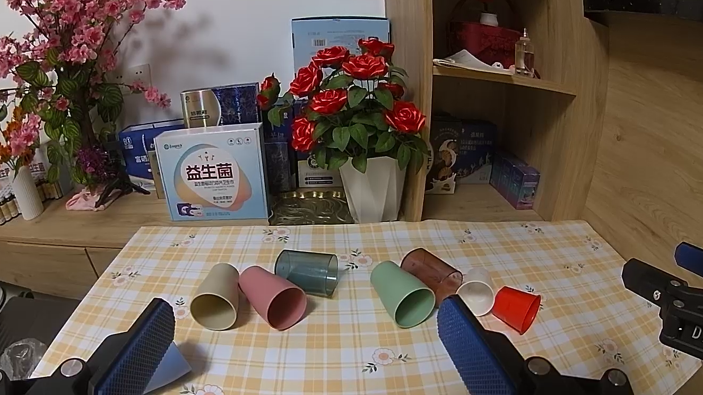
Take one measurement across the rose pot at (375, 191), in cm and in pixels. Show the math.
Actual span: about 13.3 cm
Opposite edges: (346, 193), (403, 186)
Span in pixels = sqrt((403 - 346)^2 + (193 - 186)^2) = 57 px
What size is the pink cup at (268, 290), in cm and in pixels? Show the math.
Actual span: about 11.8 cm
Opposite edges: (247, 268), (299, 321)
Span in pixels = sqrt((299 - 247)^2 + (321 - 268)^2) = 74 px
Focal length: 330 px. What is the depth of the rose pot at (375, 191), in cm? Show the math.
Distance from the camera = focal length * actual span / span in pixels = 330 * 13.3 / 57 = 77.0 cm
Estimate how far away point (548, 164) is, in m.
0.72
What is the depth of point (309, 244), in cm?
68.2
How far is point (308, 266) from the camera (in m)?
0.52
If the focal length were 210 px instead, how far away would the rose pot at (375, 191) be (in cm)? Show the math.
Distance from the camera = focal length * actual span / span in pixels = 210 * 13.3 / 57 = 49.0 cm
